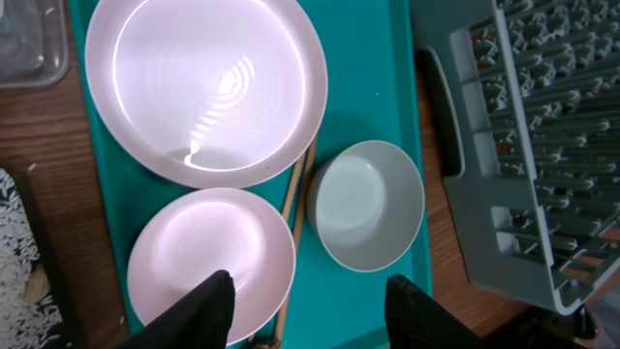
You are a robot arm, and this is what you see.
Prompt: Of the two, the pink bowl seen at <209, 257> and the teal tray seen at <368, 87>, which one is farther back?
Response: the teal tray

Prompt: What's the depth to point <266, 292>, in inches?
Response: 10.4 in

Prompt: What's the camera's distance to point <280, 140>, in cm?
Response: 28.8 cm

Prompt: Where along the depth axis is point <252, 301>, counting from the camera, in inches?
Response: 10.5 in

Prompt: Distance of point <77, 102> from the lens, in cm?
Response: 23.0 cm

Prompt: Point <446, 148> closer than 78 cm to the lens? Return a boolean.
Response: true

